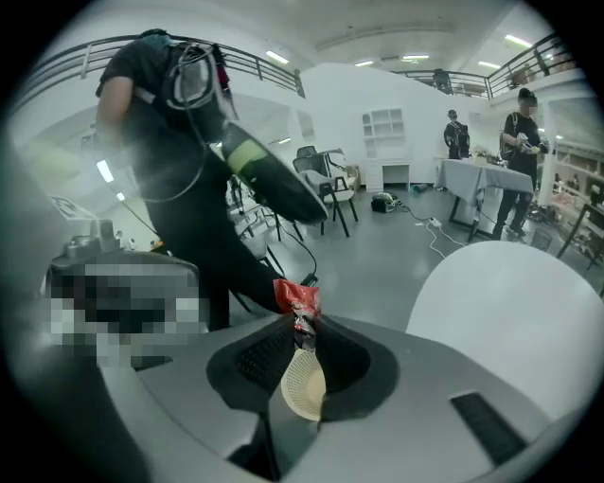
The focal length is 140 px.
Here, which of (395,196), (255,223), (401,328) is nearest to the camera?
(401,328)

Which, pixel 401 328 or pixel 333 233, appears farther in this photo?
pixel 333 233

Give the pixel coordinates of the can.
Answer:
(305, 385)

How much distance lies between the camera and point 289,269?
4.683 ft

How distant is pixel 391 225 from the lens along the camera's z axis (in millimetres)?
1684

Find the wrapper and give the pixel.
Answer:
(296, 300)

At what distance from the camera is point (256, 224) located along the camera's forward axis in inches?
103.79

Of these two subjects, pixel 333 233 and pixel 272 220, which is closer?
pixel 333 233

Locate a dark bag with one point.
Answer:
[275, 179]

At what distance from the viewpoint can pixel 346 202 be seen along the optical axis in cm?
293.1

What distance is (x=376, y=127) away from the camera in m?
2.786

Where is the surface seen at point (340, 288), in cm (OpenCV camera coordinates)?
(29.7, 36.4, 106.1)

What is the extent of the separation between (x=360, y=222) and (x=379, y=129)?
2.862 metres

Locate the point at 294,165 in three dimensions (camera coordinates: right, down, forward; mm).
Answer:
(-120, -1266, 2221)

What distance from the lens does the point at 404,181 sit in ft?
10.465

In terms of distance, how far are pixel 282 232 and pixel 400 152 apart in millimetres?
3539

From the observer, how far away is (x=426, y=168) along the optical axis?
2.725 metres

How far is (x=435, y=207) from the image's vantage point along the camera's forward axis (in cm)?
182.7

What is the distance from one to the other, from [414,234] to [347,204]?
160.4 centimetres

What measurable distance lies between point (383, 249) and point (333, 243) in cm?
55.5
